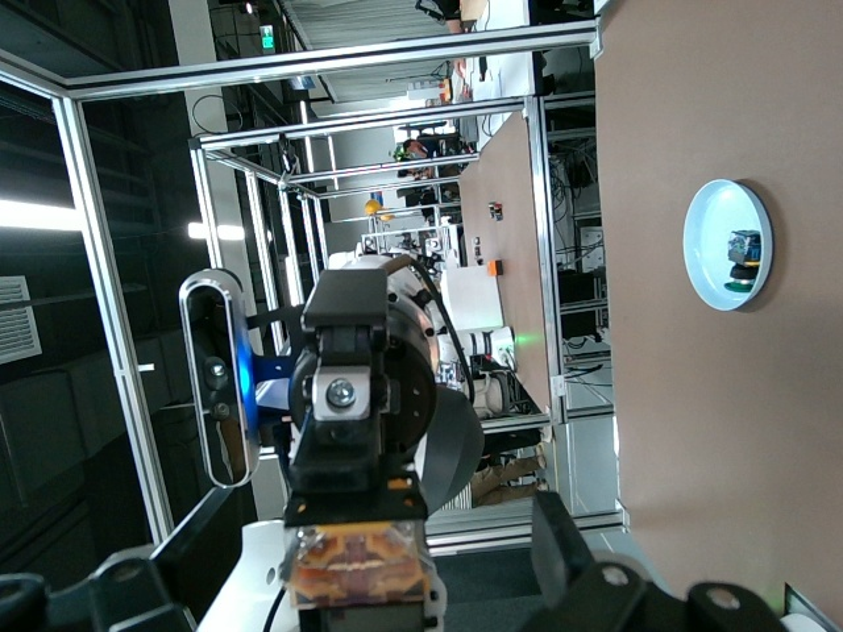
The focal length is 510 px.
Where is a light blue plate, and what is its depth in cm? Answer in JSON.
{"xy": [725, 207], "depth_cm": 71.1}
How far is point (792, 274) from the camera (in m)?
0.614
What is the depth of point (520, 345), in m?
2.320
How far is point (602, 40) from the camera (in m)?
1.077
